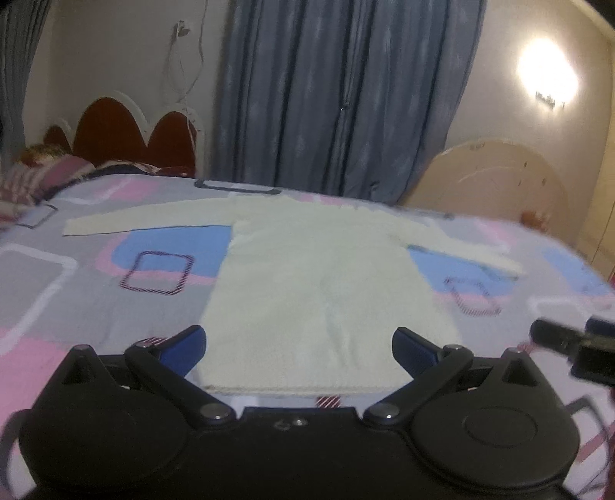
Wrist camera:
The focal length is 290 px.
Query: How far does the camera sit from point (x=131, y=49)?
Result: roughly 46.4in
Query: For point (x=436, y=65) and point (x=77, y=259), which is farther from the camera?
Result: point (x=436, y=65)
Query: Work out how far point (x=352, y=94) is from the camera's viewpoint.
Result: roughly 54.7in
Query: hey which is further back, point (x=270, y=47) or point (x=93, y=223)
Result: point (x=270, y=47)
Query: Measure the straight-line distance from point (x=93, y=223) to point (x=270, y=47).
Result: roughly 52.1in
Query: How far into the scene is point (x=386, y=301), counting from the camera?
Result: roughly 17.3in
